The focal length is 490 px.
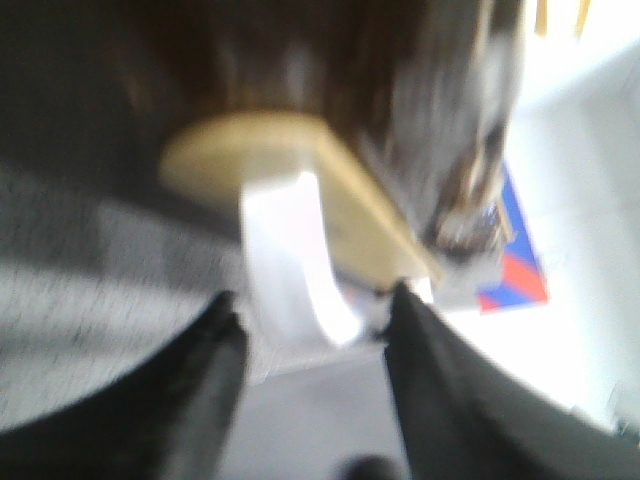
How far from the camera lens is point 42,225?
0.727 feet

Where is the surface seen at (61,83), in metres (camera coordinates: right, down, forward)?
(-0.036, -0.018, 0.068)

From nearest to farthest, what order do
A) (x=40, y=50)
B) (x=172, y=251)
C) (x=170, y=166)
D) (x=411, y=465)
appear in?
(x=40, y=50)
(x=170, y=166)
(x=411, y=465)
(x=172, y=251)

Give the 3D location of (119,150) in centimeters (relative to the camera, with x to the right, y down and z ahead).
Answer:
(-3.5, -1.2, 8.7)

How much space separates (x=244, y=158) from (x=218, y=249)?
291mm

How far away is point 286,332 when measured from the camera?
3.79 inches

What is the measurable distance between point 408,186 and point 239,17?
2.61 inches

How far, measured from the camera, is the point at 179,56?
0.066 meters

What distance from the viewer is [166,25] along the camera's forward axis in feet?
0.198

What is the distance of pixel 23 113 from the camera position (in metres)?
0.074

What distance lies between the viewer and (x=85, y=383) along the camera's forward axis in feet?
0.738

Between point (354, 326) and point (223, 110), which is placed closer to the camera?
point (223, 110)

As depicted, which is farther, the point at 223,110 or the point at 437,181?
the point at 437,181

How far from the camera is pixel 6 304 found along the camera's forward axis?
198mm

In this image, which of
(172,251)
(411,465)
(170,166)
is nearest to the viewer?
(170,166)

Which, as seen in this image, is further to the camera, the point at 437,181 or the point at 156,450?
the point at 437,181

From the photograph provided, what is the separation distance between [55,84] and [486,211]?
0.350ft

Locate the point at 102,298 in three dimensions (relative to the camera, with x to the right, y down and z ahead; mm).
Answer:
(-109, 40, 246)

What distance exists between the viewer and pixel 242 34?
0.210ft

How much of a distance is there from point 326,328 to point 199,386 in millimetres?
25

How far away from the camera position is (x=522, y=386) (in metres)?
0.080

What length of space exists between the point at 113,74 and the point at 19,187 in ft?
0.587
